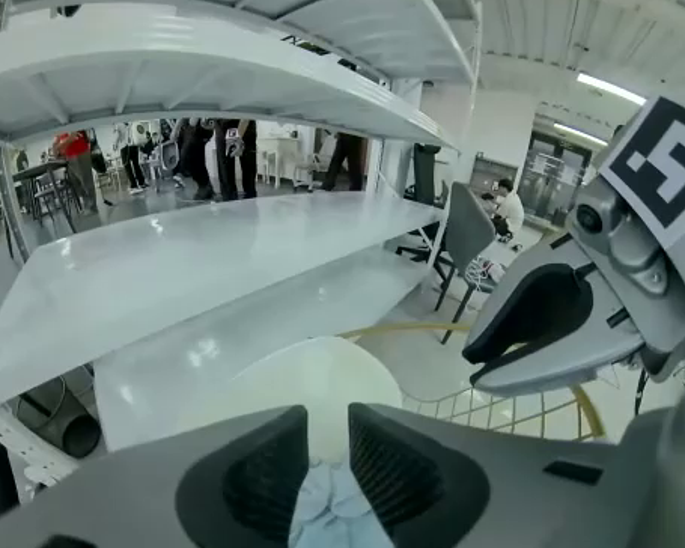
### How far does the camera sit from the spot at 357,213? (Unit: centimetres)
95.1 centimetres

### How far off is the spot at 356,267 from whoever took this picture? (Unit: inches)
57.2 inches

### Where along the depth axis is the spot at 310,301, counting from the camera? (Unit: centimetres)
105.1 centimetres

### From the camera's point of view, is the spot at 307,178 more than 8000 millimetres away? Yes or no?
no

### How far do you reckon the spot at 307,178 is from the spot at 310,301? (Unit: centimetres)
286.0 centimetres

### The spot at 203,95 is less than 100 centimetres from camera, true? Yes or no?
yes

